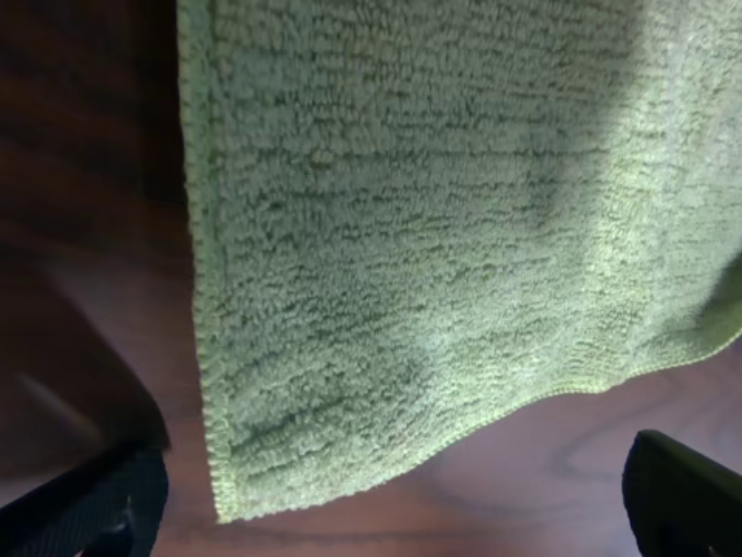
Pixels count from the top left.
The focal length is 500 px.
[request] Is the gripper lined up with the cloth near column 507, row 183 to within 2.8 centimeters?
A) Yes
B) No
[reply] B) No
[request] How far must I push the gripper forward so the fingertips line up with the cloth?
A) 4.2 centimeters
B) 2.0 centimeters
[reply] A) 4.2 centimeters
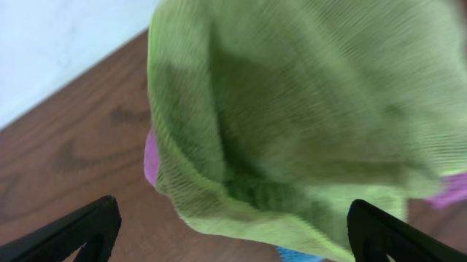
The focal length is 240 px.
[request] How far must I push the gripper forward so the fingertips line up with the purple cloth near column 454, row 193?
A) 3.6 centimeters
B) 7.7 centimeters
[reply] A) 3.6 centimeters
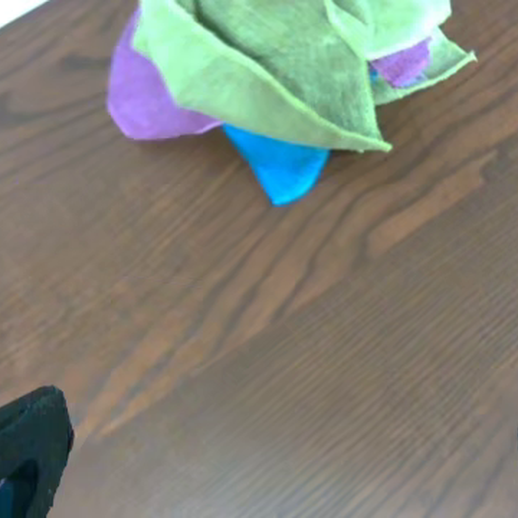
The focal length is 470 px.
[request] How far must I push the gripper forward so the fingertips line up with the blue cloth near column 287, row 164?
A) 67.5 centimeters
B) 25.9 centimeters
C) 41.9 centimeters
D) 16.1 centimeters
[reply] B) 25.9 centimeters
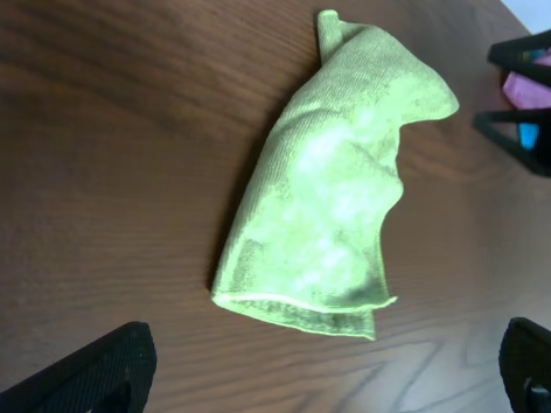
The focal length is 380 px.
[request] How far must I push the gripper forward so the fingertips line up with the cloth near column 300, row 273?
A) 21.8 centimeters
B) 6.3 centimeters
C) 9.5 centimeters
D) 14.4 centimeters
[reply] D) 14.4 centimeters
